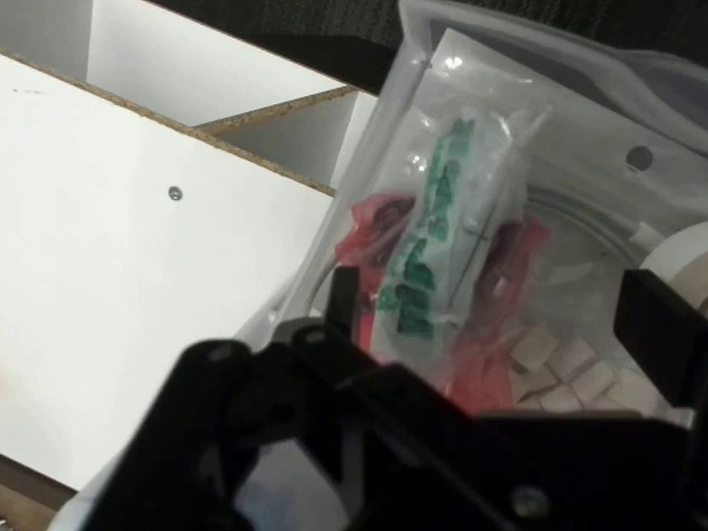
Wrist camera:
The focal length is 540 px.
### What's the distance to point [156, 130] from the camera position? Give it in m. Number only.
0.281

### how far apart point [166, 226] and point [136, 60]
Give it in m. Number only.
0.387

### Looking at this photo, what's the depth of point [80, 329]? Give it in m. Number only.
0.349

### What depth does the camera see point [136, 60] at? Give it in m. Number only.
0.604

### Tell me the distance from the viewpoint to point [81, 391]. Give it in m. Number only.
0.371

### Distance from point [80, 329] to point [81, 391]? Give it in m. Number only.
0.050

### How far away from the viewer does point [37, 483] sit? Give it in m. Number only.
0.582

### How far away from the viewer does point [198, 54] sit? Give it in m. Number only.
0.581

